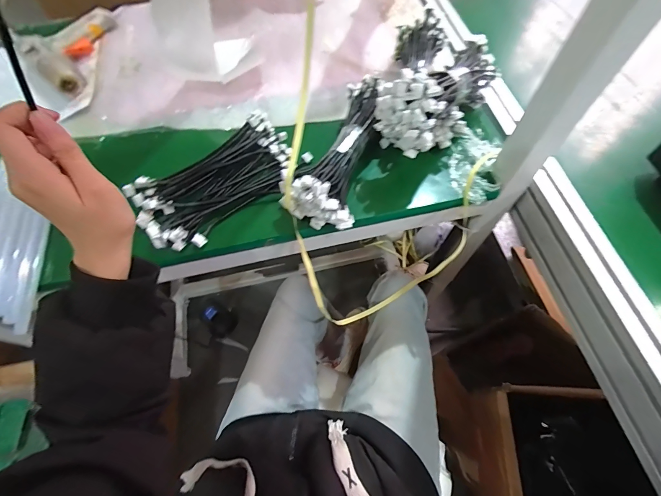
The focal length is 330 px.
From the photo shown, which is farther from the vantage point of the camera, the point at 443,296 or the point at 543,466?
the point at 443,296

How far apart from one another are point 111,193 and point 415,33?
0.467 m

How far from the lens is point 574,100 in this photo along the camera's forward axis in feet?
1.030

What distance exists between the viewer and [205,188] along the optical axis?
442mm

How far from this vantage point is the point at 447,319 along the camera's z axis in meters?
1.145

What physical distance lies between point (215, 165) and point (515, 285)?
96.9 centimetres

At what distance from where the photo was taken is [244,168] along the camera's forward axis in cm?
45.9

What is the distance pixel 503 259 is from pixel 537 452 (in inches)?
23.68

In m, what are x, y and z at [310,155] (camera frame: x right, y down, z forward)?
(-0.028, -0.132, 0.469)

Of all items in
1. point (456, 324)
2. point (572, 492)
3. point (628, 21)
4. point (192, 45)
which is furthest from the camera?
point (456, 324)

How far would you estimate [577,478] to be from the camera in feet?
1.792

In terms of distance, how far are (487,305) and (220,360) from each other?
899 mm

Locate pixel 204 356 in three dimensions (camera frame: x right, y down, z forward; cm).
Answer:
(-41.0, 35.1, 106.5)

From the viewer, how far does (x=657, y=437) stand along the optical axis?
33.5 centimetres

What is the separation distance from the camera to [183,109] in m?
0.516

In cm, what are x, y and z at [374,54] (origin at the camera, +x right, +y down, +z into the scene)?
(7.1, -31.5, 53.3)

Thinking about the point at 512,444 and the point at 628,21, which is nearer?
the point at 628,21

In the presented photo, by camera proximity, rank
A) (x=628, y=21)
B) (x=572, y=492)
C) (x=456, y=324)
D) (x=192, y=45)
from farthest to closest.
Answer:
(x=456, y=324) → (x=572, y=492) → (x=192, y=45) → (x=628, y=21)

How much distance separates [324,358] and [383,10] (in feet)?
2.635

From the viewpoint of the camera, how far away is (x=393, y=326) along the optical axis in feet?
1.860

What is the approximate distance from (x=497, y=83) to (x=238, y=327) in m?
1.053

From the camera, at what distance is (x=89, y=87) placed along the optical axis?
55.8cm

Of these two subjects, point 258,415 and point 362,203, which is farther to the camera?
point 258,415
